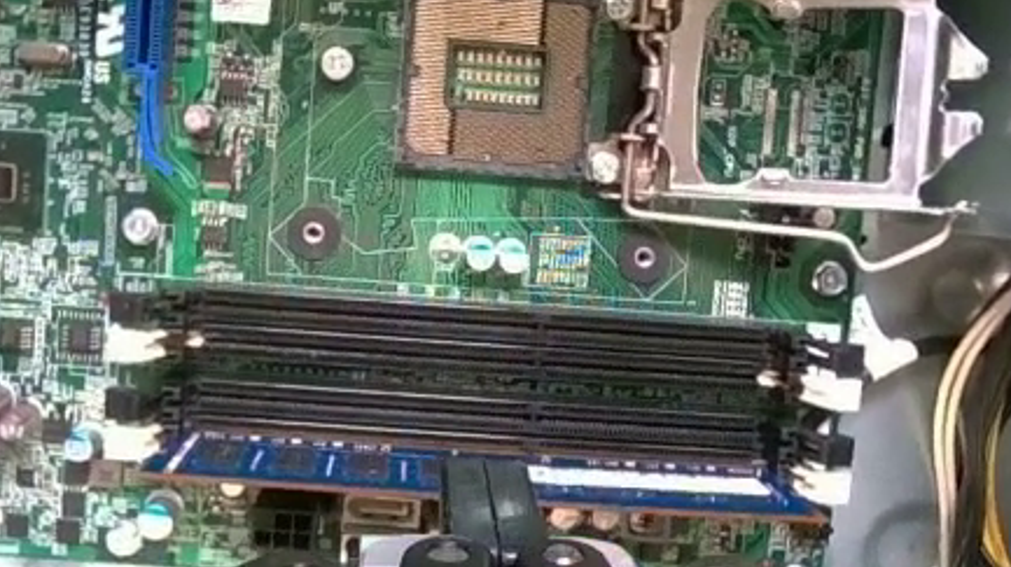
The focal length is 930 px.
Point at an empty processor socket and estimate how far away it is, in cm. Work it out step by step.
Position in the image: (475, 73)
Endpoints: (408, 72), (584, 86)
Span in the image = sqrt((584 - 408)^2 + (86 - 72)^2) = 177 px
Physical span ≈ 3.9 cm
Depth = focal length * physical span / span in the image = 930 * 3.9 / 177 = 20.5 cm
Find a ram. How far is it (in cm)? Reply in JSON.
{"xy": [325, 472], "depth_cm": 18.9}
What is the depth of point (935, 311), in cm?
22.0
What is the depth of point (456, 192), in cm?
20.8
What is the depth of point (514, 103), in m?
0.205
